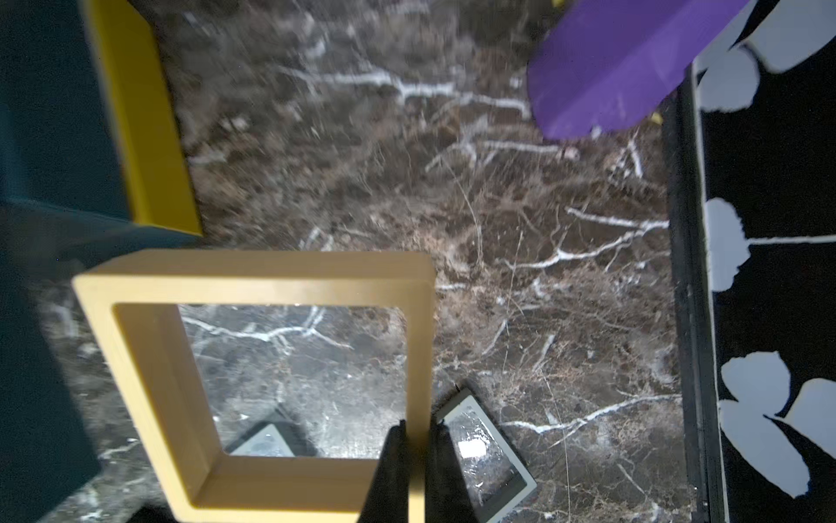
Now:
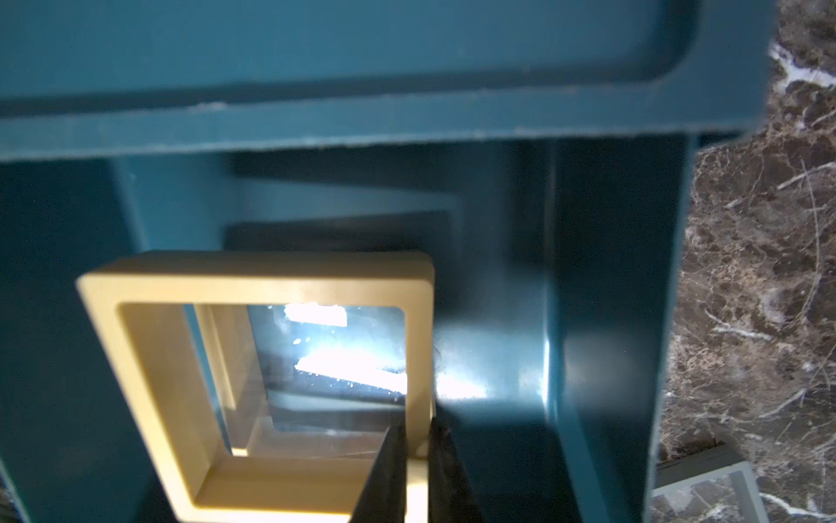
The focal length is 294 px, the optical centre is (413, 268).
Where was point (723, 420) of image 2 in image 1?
[456, 366]
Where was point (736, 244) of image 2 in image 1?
[412, 218]
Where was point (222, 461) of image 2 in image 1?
moved
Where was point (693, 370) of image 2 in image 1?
hidden
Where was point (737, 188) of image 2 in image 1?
[397, 176]
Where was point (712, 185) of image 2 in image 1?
[378, 179]
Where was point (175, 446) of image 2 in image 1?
moved
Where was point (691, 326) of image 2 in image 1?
hidden
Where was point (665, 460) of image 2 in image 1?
hidden
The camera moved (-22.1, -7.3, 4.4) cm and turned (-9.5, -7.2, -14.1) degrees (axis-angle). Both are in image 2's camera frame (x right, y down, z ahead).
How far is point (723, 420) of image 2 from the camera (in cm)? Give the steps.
In image 1: (456, 366)
Lens distortion: small, but non-square pixels can throw off triangulation
Estimated depth: about 27.0 cm
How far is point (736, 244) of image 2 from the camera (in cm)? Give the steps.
In image 1: (412, 218)
Lens distortion: small
Corrected for the turn = (412, 218) rotated by (9.5, 7.2, 14.1) degrees = (469, 172)
Parallax in x = 469 - 736 = -267 px
Pixels from centre = 469 - 413 = 56 px
Depth = (focal length * move right - pixels from centre * move ahead) / parallax = (294 * (-22.1) - 56 * 4.4) / (-267) = (-6497.4 - 246.4) / (-267) = -6743.8 / (-267) = 25.3 cm
